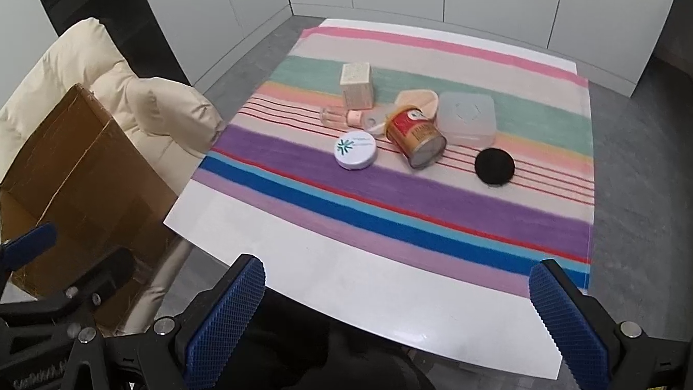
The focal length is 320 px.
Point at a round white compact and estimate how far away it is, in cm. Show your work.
Location: (356, 151)
Edge pixels: (334, 150), (377, 150)
Size in pixels = 377 − 334 = 43 px
Real size ≈ 5.7 cm
Distance = focal length × real size / size in pixels = 320 × 5.7 / 43 = 42.4 cm
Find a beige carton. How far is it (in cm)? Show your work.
Location: (356, 84)
Edge pixels: (341, 88), (372, 85)
Size in pixels = √((372 − 341)² + (88 − 85)²) = 31 px
Real size ≈ 4.5 cm
Distance = focal length × real size / size in pixels = 320 × 4.5 / 31 = 46.5 cm
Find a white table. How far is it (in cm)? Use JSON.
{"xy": [352, 282], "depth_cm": 32.8}
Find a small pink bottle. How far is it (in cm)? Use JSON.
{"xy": [342, 117], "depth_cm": 45.3}
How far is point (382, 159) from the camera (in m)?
0.419
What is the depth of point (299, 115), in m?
0.478
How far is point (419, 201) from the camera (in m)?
0.380
